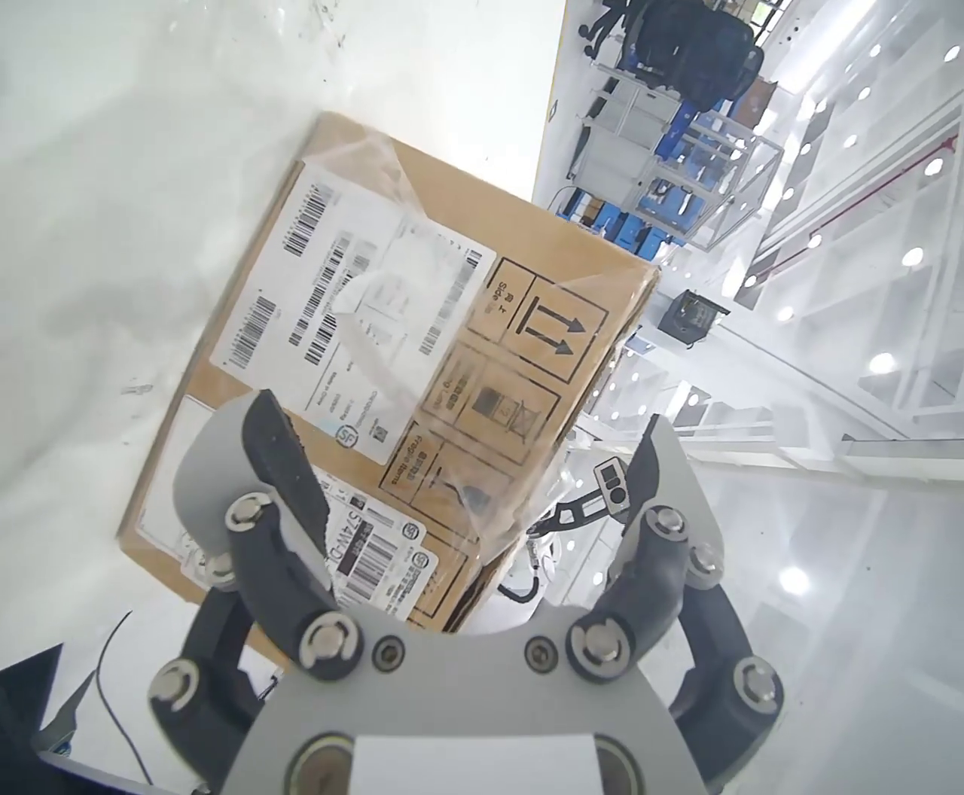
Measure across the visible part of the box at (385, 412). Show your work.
Physical size ≈ 16.1 cm
Opposite edges: (212, 320), (532, 491)
Size in pixels = √((532 - 212)² + (491 - 320)²) = 363 px
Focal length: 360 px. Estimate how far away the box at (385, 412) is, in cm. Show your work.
Depth = focal length · physical size / size in pixels = 360 · 16.1 / 363 = 16.0 cm
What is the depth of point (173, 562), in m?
0.17
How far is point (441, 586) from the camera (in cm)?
15.0
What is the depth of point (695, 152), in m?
3.67
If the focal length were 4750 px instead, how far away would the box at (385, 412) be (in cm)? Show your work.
Depth = focal length · physical size / size in pixels = 4750 · 16.1 / 363 = 210.7 cm
